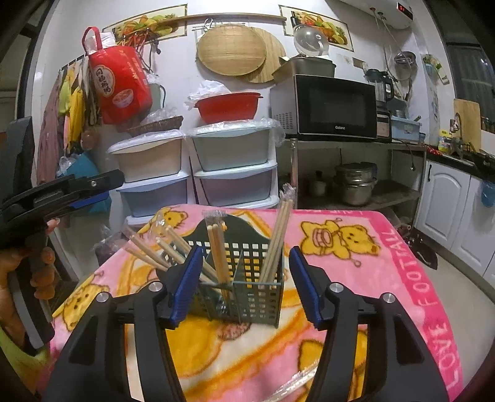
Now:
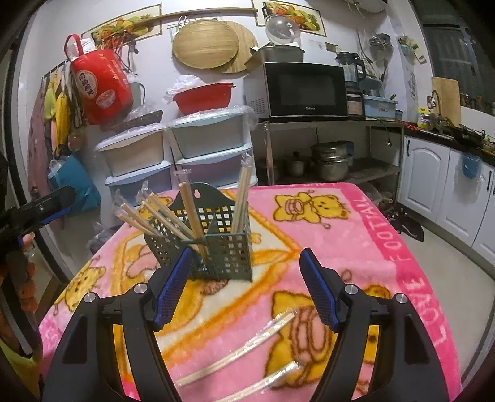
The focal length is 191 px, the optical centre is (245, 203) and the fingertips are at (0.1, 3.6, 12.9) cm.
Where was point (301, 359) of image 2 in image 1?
out of view
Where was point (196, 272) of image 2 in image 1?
[214, 311]
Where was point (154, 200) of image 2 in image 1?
[170, 235]
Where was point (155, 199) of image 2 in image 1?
[171, 231]
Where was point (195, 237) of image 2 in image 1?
[220, 281]
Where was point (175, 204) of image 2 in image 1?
[195, 235]
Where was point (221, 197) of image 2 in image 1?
[251, 232]
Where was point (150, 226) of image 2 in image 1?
[163, 259]
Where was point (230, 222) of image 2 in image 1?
[259, 261]
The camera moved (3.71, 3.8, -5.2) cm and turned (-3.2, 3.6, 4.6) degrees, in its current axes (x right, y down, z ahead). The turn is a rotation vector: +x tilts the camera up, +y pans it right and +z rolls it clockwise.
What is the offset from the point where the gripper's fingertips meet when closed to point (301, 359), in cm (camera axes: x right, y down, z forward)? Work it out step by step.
Same point in image 1: out of view, so can't triangulate
Depth by eye: about 17.1 cm
Right of the camera: about 7.1 cm
Down from the camera: about 19.7 cm
Offset = (right, down, depth) - fingertips = (7.1, 19.7, 17.1) - (0.1, 3.6, 12.9) = (7.0, 16.1, 4.2) cm
Between the fingers? no
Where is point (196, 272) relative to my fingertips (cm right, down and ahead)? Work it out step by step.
Same point in image 1: (214, 311)
Lens distortion: too large to triangulate
Depth by eye: about 32.2 cm
Right of the camera: about -8.9 cm
Down from the camera: about 12.6 cm
Offset = (right, down, depth) - fingertips = (-8.9, 12.6, 32.2) - (0.1, 3.6, 12.9) = (-9.0, 9.0, 19.3) cm
Between the fingers? no
